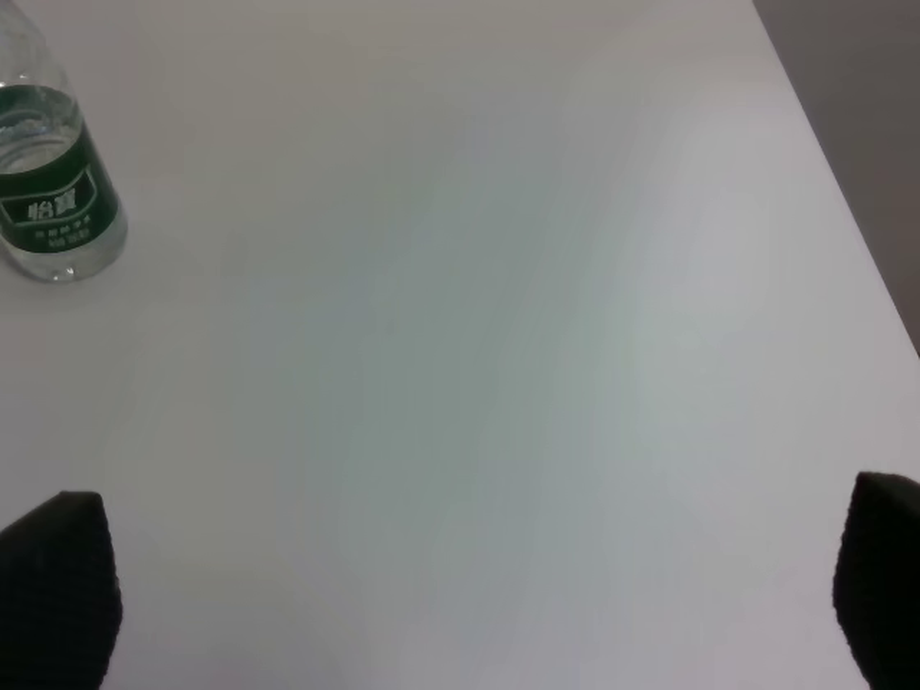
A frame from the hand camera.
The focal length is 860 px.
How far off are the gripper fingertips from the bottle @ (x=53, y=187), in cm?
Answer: Straight-line range from the fingertips to the bottle @ (x=53, y=187): 33.7 cm.
